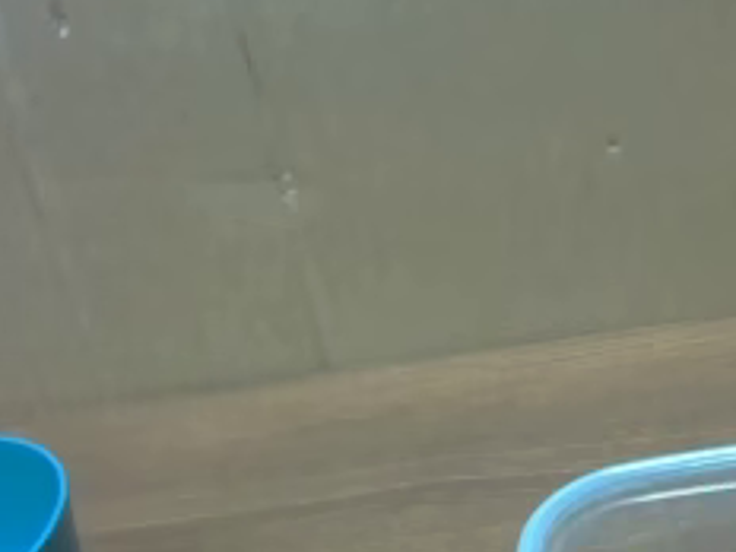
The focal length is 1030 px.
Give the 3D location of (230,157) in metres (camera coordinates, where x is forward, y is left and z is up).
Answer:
(0.630, 0.074, 0.067)

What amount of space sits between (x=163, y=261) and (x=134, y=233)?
0.074 feet

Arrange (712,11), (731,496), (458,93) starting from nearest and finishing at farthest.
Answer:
1. (731,496)
2. (712,11)
3. (458,93)

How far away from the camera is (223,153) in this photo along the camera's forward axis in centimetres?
63.0

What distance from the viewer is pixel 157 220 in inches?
25.69

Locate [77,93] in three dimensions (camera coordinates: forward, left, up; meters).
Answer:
(0.635, 0.156, 0.100)

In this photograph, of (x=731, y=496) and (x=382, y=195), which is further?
(x=382, y=195)

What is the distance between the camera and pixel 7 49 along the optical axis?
633 millimetres

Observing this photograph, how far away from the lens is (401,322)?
64.4 centimetres

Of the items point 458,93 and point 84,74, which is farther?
point 84,74

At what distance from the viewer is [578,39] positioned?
56.3 centimetres

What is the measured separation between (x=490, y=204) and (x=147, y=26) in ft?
0.68

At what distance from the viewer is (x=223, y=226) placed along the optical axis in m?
0.65

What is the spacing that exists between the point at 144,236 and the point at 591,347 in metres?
0.27

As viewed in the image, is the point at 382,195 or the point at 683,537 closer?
the point at 683,537

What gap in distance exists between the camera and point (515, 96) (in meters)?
0.58

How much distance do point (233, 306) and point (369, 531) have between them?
0.748 ft

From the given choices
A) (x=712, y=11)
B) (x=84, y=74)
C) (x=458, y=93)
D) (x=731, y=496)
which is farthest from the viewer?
(x=84, y=74)

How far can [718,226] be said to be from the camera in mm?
582

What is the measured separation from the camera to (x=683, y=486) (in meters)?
0.33

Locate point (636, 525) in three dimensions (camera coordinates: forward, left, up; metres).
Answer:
(0.331, -0.089, -0.083)

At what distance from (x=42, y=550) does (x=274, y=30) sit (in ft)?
1.15

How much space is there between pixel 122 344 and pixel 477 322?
223 millimetres
